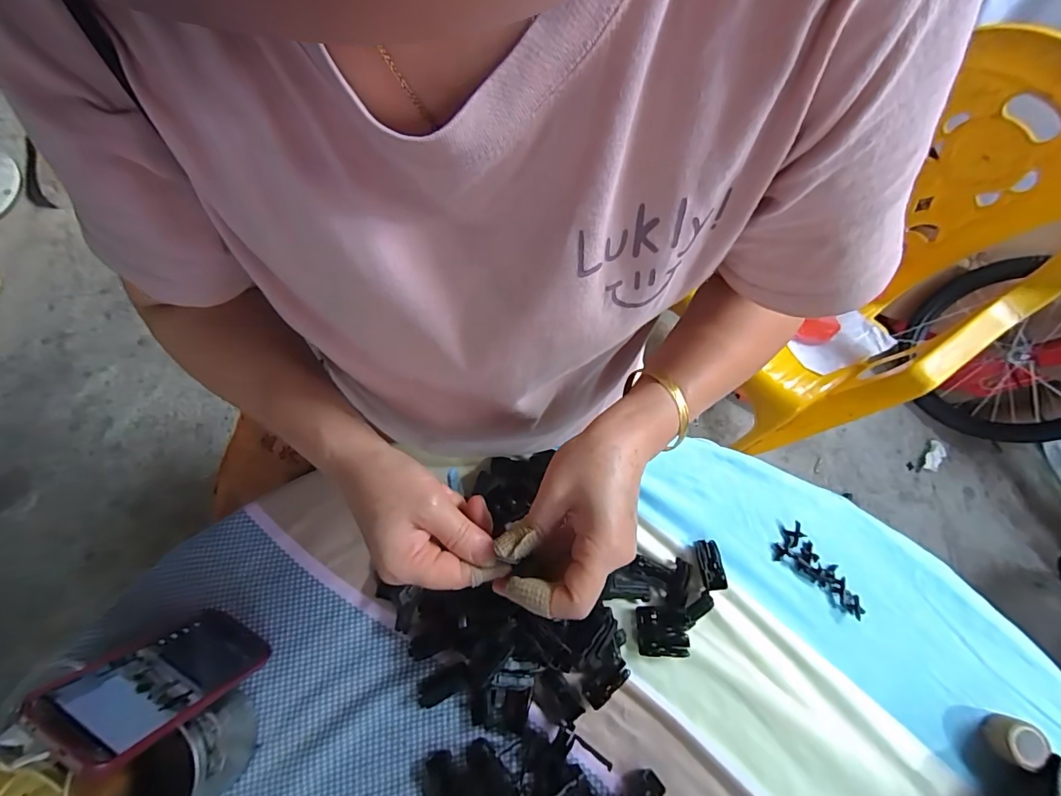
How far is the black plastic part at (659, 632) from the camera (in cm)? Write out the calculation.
Opposite edges: (635, 636), (688, 636)
Physical span across the line of sight ~ 5.1 cm
Span in the image = 688 - 635 = 53 px
Focal length ~ 460 px
Distance from the camera = focal length * physical span / span in the image = 460 * 5.1 / 53 = 44.3 cm
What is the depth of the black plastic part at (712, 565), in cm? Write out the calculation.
Opposite edges: (702, 539), (716, 590)
Physical span across the line of sight ~ 5.3 cm
Span in the image = sqrt((716 - 702)**2 + (590 - 539)**2) = 53 px
Distance from the camera = focal length * physical span / span in the image = 460 * 5.3 / 53 = 46.0 cm
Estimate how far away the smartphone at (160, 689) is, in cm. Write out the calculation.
Opposite edges: (47, 742), (260, 637)
Physical span across the line of sight ~ 18.7 cm
Span in the image = sqrt((260 - 47)**2 + (742 - 637)**2) = 237 px
Distance from the camera = focal length * physical span / span in the image = 460 * 18.7 / 237 = 36.3 cm
